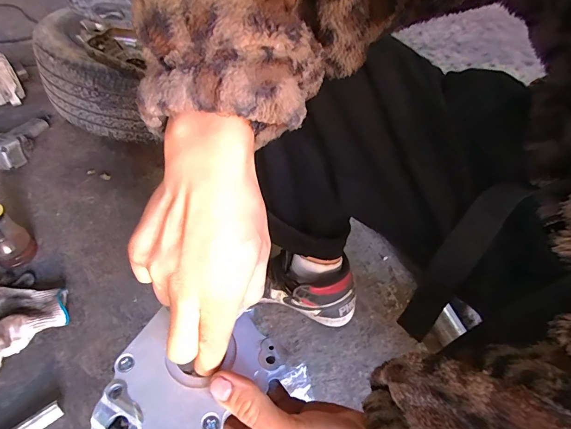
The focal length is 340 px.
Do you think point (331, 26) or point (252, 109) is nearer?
point (252, 109)

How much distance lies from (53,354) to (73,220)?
286mm

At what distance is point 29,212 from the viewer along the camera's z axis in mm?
652

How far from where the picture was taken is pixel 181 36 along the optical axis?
0.601 feet

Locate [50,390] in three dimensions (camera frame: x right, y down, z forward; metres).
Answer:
(-0.338, 0.252, 0.449)

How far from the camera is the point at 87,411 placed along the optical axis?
17.74 inches

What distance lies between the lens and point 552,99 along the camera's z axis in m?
0.32

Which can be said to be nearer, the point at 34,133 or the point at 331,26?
the point at 331,26

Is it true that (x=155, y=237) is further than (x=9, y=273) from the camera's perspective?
No

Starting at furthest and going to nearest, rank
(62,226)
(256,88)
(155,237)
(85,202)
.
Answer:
1. (85,202)
2. (62,226)
3. (155,237)
4. (256,88)

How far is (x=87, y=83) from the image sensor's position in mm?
752

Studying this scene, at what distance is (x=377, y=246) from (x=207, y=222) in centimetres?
64.8

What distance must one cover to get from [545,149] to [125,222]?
710 millimetres

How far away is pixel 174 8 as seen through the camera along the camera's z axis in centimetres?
18.0

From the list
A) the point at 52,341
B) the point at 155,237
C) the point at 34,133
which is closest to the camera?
the point at 155,237

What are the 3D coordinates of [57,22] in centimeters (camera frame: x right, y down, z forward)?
(-64.0, -53.5, 87.7)

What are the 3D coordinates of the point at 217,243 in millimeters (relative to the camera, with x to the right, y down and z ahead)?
(-42, 18, 198)

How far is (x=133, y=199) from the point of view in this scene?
2.567 feet

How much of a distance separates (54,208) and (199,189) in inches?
25.39

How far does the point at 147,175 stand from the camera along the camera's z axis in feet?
2.87

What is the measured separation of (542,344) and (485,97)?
0.22 meters

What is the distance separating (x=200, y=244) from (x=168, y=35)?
0.395 ft

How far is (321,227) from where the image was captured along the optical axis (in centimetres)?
49.6
